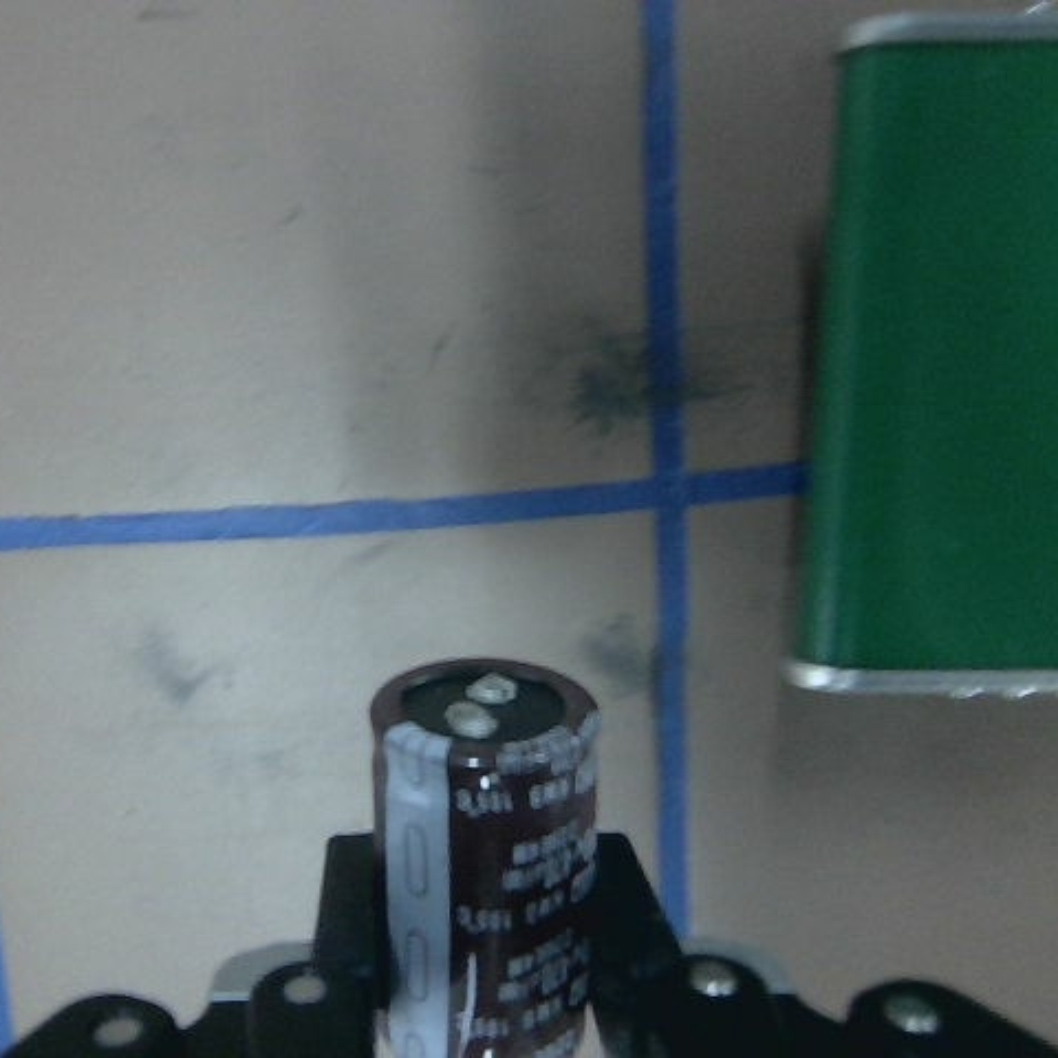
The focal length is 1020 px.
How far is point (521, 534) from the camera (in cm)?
32.9
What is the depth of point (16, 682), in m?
0.345
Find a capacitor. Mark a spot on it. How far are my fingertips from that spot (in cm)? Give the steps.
Where the fingertips would meet: pixel (474, 898), depth: about 16.0 cm
Capacitor: pixel (486, 739), depth: about 13.2 cm
Forward = object depth - fingertip depth = 13.2 - 16.0 = -2.8 cm
Right of the fingertips: about -0.1 cm
Down from the fingertips: about -3.1 cm
Straight-line distance = sqrt(forward^2 + right^2 + down^2) = sqrt((-2.8)^2 + (-0.1)^2 + (-3.1)^2) = 4.2 cm
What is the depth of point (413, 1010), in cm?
13.5
